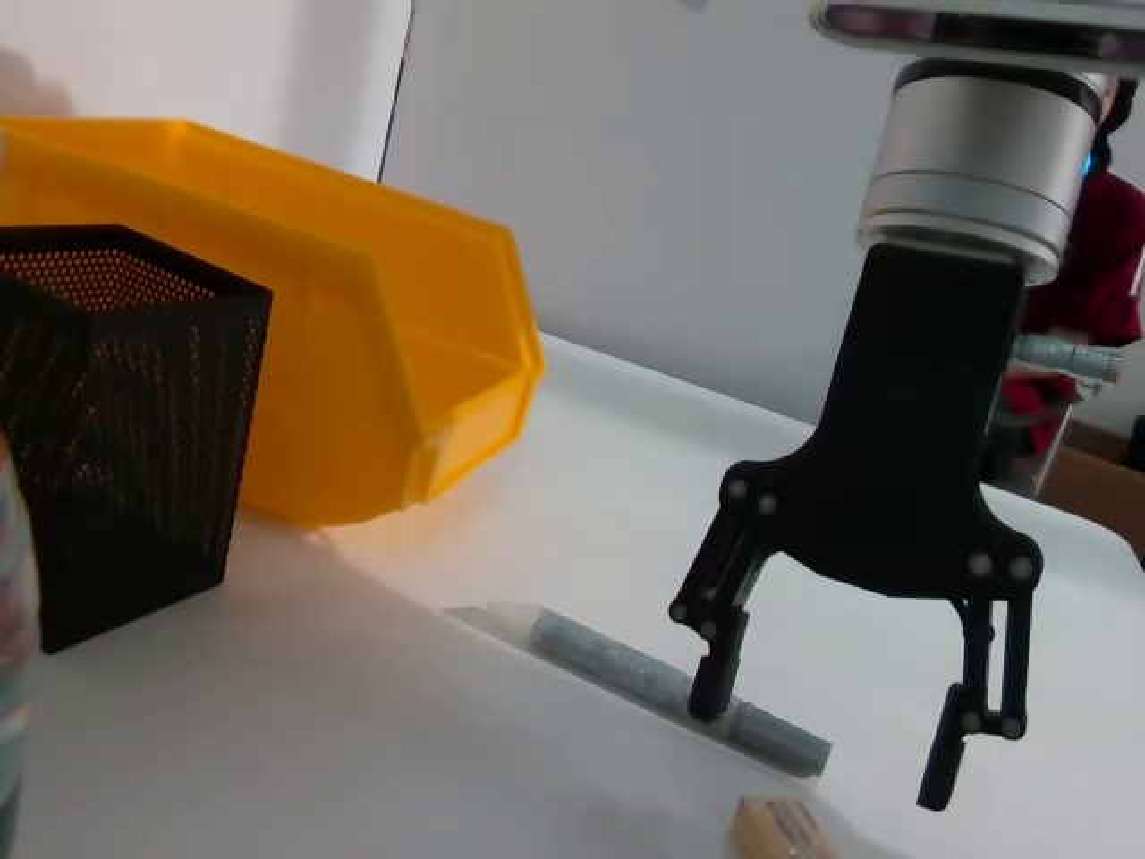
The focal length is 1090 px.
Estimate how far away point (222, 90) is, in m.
0.64
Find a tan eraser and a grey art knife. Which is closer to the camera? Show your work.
Tan eraser: pixel (786, 827), depth ≈ 31.9 cm
Grey art knife: pixel (627, 671), depth ≈ 38.9 cm
Comparison: 31.9 < 38.9
Closer: tan eraser
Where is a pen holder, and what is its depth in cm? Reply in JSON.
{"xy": [108, 430], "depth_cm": 31.1}
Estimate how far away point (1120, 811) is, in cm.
40.3
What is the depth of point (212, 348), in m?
0.33
